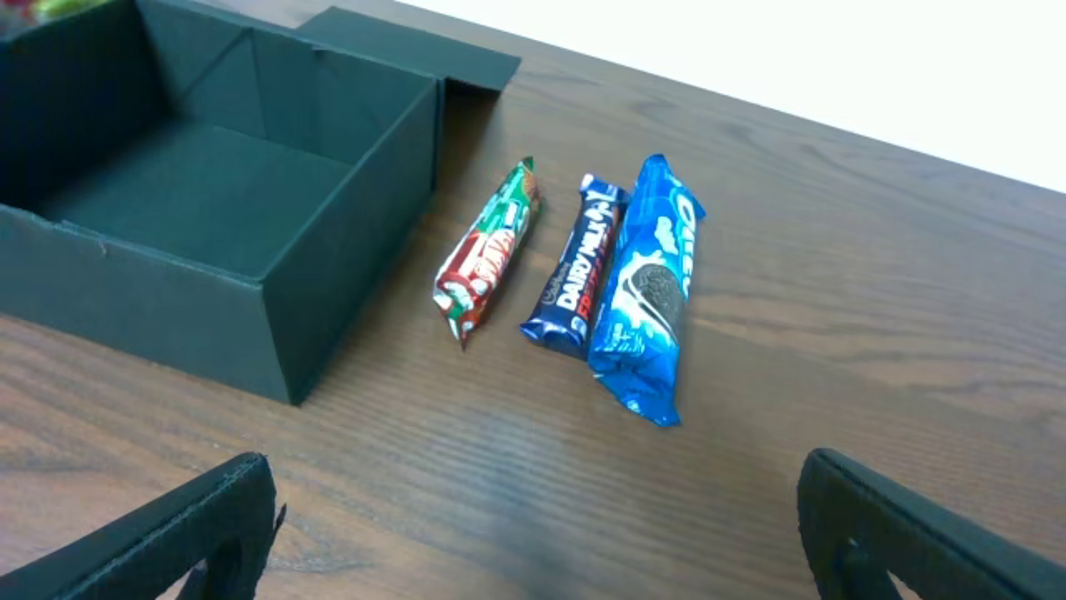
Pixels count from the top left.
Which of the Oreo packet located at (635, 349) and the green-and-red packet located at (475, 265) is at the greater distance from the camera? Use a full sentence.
Ranking the Oreo packet located at (635, 349) and the green-and-red packet located at (475, 265) by depth, the farther comes out as the green-and-red packet.
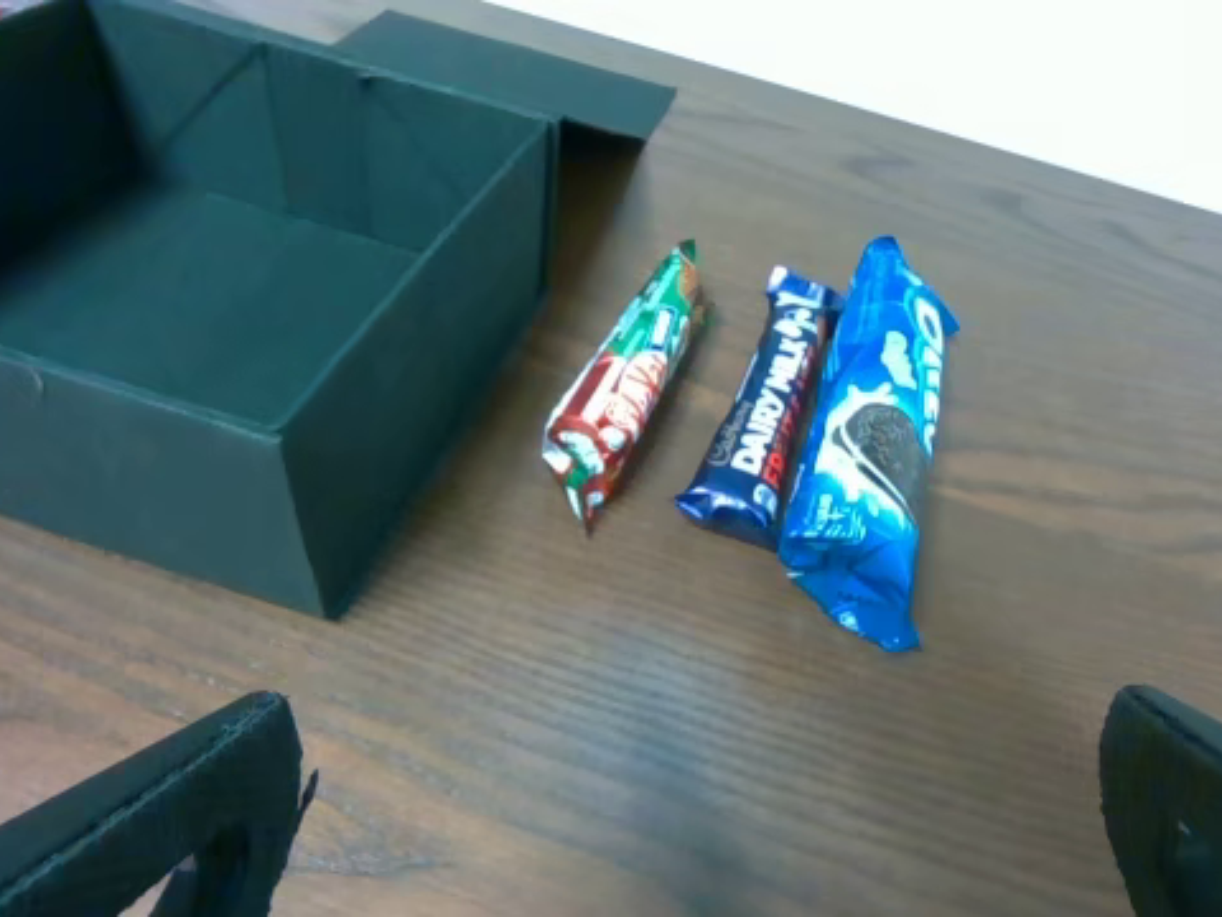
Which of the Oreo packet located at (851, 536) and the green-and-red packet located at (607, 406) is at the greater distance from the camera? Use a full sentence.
Ranking the Oreo packet located at (851, 536) and the green-and-red packet located at (607, 406) by depth, the farther comes out as the green-and-red packet.
